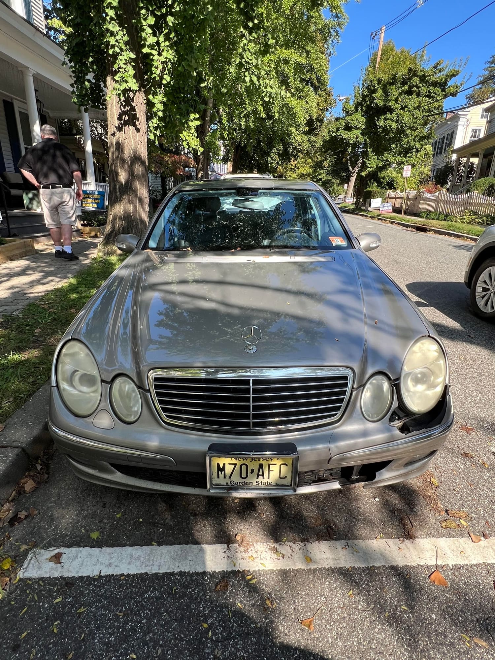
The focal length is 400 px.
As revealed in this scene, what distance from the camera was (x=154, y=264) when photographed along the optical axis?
257 cm

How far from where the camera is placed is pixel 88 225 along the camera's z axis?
10.9m

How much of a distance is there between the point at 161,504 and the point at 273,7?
608 inches

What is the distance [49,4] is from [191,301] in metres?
21.8

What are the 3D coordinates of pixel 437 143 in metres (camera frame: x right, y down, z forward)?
(24.10, -23.68, 51.28)

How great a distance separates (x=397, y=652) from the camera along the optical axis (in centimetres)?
140

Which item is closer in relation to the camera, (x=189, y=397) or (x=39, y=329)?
(x=189, y=397)

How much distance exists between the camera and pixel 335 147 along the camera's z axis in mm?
33875

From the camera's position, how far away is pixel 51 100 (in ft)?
45.1

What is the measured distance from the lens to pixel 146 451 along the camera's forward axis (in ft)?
5.43

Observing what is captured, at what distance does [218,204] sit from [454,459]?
2440 millimetres

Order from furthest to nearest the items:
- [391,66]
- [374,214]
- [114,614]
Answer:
[391,66] > [374,214] > [114,614]

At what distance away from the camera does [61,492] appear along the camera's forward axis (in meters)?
2.14

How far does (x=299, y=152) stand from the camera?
34062 mm

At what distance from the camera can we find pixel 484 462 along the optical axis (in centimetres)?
243

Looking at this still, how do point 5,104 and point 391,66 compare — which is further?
point 391,66

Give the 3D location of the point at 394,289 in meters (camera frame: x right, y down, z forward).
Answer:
(0.86, -0.23, 2.34)

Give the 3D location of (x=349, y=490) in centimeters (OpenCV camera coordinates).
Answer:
(55, 87, 218)

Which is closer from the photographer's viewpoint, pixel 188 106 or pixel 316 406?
pixel 316 406

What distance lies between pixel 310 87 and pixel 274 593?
24846 millimetres

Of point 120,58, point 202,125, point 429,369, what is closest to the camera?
point 429,369

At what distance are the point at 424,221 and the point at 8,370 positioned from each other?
1985 cm

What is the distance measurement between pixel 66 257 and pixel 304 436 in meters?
6.19
